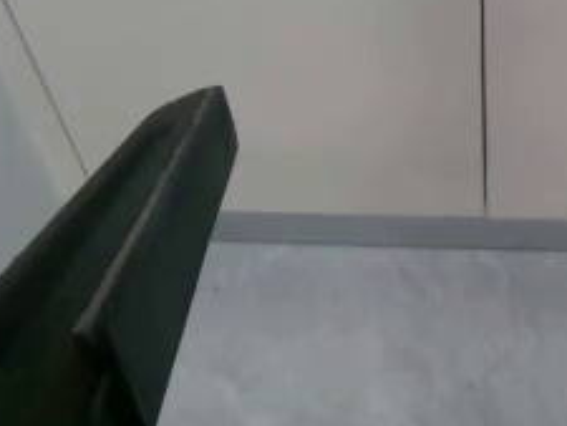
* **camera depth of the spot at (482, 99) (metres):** 0.732
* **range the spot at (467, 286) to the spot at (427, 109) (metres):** 0.263
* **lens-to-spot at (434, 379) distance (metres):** 0.861
